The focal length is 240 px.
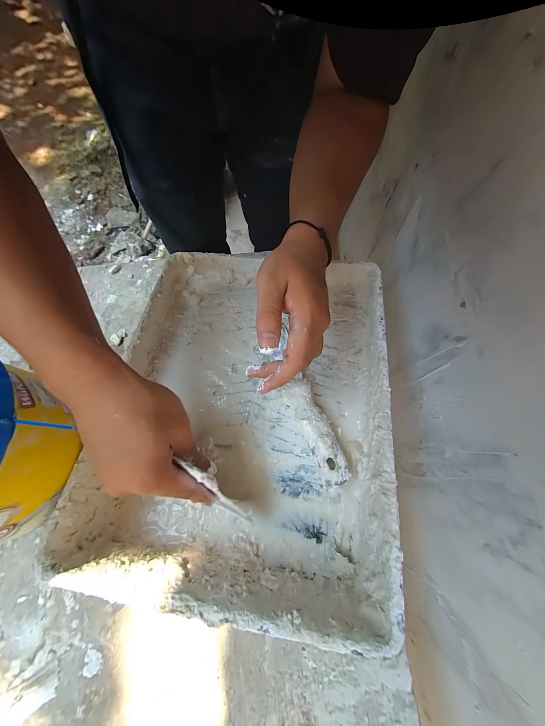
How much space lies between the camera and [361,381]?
0.27m

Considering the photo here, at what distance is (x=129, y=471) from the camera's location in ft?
0.50

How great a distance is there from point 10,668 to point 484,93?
711 millimetres

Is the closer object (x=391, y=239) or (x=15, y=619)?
(x=15, y=619)

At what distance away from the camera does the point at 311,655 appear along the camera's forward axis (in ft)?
0.72

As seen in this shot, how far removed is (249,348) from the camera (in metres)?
0.30

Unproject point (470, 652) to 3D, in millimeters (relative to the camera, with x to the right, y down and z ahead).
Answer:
(199, 292, 239)

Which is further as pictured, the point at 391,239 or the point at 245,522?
the point at 391,239

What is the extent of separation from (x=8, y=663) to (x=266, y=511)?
27.8cm

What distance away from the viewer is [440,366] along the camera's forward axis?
282 mm

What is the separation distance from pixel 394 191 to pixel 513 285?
0.29 metres

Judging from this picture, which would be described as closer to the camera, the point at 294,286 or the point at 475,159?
the point at 294,286

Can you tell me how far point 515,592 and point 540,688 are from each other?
0.06 m

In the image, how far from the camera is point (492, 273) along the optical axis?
0.22 meters

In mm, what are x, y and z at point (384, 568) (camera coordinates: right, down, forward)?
(85, 157, 181)

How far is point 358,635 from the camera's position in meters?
0.16

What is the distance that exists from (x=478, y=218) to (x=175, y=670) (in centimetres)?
51.9

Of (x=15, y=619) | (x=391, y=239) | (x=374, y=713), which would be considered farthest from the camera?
(x=391, y=239)

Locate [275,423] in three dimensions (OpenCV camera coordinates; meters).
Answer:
(0.003, 0.068, 0.264)

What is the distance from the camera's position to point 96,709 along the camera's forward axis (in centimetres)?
21.3

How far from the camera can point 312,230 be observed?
0.20 meters

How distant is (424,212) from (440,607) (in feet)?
1.60

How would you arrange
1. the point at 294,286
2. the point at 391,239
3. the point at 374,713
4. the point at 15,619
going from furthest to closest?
the point at 391,239 → the point at 15,619 → the point at 374,713 → the point at 294,286
